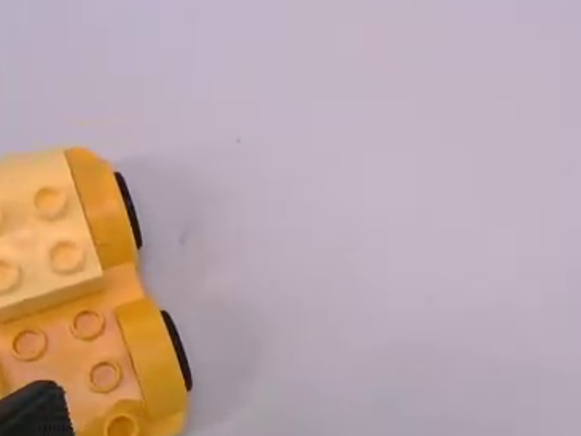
I want to know how far pixel <491, 10> is from the camera. Report lengths in centimetres.
Answer: 29.4
Tell me the distance from the viewpoint to pixel <182, 206>. Report lengths in centimetres.
Answer: 22.9
What's the z-distance of pixel <86, 23> from the camera, in centimetres?
Answer: 24.3
Give me the range from the camera to pixel <370, 250>. Report lengths in centimetres.
Answer: 24.0
So how far away from us is pixel <21, 128> in this picture, in centimetres?
Answer: 22.5
